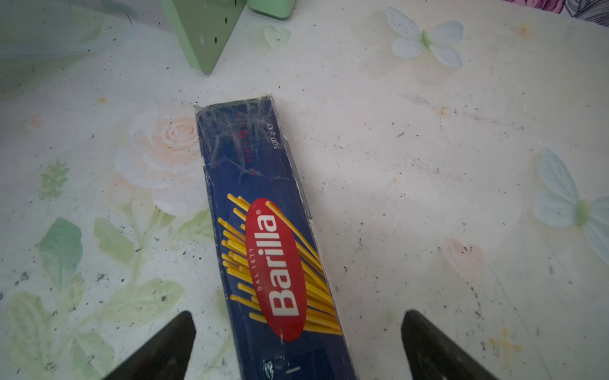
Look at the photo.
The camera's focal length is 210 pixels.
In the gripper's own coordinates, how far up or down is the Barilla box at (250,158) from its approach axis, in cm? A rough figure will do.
Up: 4 centimetres
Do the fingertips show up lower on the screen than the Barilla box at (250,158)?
Yes
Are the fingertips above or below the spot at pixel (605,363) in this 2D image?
Above
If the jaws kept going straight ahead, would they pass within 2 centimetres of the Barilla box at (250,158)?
No
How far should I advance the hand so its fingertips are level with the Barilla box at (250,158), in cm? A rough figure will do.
Approx. 9 centimetres
